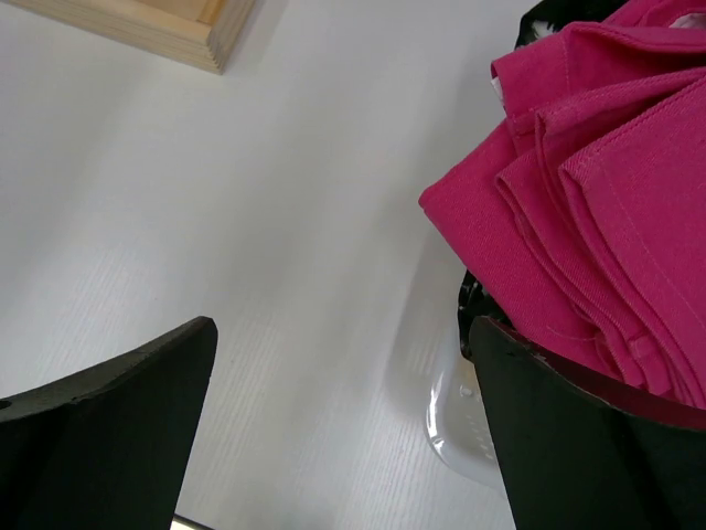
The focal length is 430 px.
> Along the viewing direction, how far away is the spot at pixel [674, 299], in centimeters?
21.8cm
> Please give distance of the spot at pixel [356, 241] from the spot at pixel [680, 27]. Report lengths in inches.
10.5in
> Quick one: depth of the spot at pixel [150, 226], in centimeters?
40.1cm
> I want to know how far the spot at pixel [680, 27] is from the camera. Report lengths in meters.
0.245m
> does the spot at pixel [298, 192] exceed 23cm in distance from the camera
yes
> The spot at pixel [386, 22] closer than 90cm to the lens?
yes
